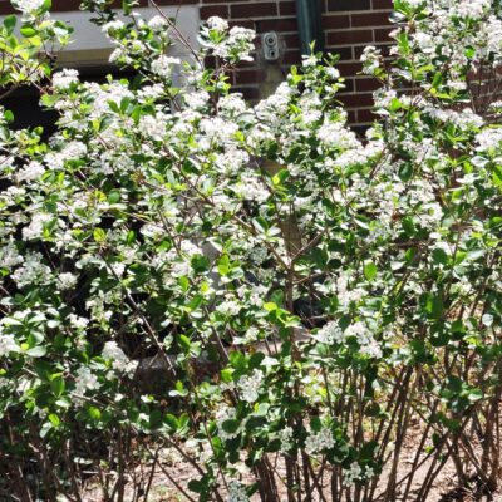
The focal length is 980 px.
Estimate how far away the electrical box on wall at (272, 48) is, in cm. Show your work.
Opposite edges: (269, 31), (273, 61)
Real size ≈ 15.8 cm
Size in pixels = √((273 - 269)² + (61 - 31)²) = 30 px
Depth = focal length · real size / size in pixels = 980 · 15.8 / 30 = 516.1 cm
